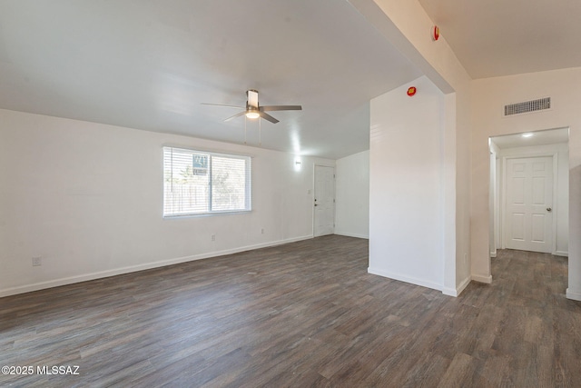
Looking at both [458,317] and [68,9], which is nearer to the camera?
[68,9]

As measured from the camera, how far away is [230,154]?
5.31 m

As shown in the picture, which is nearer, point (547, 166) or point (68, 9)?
point (68, 9)

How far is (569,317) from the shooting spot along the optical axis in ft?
8.45

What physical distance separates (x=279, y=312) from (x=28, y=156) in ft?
12.8

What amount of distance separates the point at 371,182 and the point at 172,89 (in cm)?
320

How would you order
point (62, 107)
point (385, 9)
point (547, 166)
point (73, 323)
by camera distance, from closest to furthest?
point (385, 9) → point (73, 323) → point (62, 107) → point (547, 166)

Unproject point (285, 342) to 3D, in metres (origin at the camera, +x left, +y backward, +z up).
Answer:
(0.04, -2.17, -1.32)

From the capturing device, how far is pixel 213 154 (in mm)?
5070

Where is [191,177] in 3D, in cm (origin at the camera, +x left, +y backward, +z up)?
(196, -481, 32)

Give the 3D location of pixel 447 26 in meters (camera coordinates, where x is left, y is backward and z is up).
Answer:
(-1.58, -2.45, 1.68)

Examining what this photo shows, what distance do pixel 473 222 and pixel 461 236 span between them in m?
0.58

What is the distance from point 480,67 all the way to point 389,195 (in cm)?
204

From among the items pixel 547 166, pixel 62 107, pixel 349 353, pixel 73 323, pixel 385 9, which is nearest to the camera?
pixel 385 9

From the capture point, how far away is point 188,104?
138 inches

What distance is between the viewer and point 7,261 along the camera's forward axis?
10.4 feet

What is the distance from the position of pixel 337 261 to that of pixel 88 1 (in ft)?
15.4

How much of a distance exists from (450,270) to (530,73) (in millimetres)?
2766

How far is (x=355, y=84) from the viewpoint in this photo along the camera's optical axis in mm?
3424

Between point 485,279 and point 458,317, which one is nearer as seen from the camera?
point 458,317

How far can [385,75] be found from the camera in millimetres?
3275

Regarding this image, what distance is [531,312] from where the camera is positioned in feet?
8.84

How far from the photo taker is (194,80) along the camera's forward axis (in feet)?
9.61
